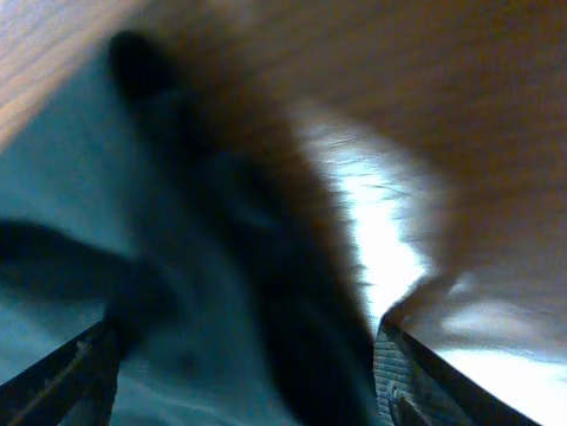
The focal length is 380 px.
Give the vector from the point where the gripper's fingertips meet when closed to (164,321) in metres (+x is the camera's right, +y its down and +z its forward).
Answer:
(-0.026, -0.003, 0.013)

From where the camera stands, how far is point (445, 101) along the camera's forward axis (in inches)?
2.74

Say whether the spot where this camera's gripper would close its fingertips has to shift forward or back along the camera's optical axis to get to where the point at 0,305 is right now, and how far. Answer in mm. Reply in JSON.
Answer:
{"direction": "forward", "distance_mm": 33}

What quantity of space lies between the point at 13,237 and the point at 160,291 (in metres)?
0.06

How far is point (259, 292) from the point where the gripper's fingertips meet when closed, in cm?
1.5

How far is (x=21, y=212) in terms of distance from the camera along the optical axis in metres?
0.11

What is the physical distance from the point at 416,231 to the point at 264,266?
37 mm

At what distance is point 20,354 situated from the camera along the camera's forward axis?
142 mm

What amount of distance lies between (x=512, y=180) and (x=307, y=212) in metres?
0.04

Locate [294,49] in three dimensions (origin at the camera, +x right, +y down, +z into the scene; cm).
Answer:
(0.2, -3.2, 7.4)

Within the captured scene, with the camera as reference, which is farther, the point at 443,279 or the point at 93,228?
the point at 93,228

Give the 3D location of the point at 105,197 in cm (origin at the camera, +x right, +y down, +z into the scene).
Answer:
(-4.8, -0.4, 9.9)

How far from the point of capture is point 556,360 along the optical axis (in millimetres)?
83

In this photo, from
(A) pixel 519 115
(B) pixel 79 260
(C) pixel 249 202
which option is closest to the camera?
(A) pixel 519 115

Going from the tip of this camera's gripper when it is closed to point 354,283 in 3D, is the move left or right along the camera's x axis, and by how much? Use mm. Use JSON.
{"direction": "right", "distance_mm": 25}

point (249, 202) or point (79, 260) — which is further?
point (79, 260)

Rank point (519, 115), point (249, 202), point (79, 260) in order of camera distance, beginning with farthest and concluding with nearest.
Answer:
point (79, 260), point (249, 202), point (519, 115)

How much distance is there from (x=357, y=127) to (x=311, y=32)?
0.78 inches

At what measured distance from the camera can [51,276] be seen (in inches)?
4.68

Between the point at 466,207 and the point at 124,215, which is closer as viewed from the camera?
the point at 466,207

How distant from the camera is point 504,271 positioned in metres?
0.08

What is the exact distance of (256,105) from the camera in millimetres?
82

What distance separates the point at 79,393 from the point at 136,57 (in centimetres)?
7.2

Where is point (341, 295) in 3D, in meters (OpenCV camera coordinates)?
(0.014, 0.020, 0.096)

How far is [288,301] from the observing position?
0.10 metres

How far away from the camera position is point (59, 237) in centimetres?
11.2

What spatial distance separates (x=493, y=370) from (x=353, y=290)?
0.114ft
